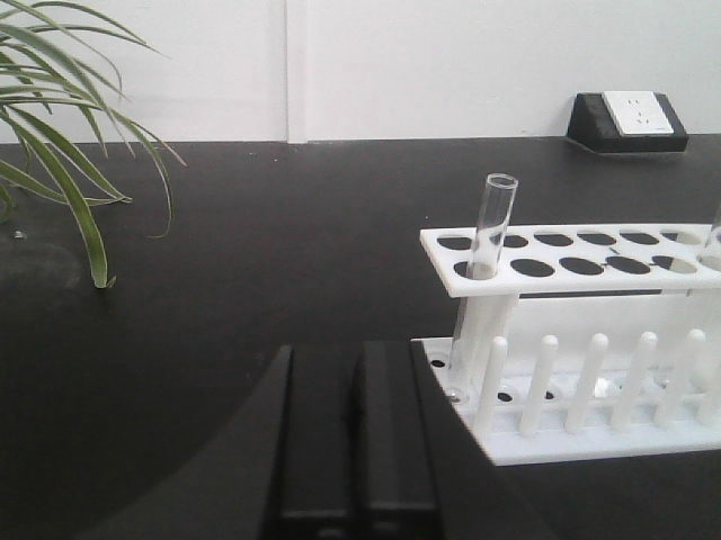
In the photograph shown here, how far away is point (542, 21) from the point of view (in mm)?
795

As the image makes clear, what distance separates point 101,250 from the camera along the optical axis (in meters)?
0.468

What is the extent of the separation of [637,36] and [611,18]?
0.056 m

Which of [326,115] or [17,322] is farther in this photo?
[326,115]

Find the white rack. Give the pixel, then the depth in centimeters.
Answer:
(586, 270), 31.7 centimeters

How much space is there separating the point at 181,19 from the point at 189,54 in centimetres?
4.2

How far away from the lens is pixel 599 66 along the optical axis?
84.4 centimetres

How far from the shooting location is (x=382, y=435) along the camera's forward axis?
8.3cm

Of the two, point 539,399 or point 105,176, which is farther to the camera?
point 105,176

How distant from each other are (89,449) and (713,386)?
0.352 meters

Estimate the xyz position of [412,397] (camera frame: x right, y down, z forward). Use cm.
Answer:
(1.1, 2.6, 9.3)

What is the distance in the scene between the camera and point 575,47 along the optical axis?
82.2 centimetres

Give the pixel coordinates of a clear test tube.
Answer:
(493, 225)

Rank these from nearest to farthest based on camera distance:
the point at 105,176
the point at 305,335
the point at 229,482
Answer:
the point at 229,482, the point at 305,335, the point at 105,176

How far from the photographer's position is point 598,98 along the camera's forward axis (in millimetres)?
841

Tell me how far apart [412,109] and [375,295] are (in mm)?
451

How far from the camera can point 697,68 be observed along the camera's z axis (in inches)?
34.47

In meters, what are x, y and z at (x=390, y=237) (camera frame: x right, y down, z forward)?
(0.039, -0.006, 0.539)

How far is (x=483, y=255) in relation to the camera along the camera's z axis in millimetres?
288
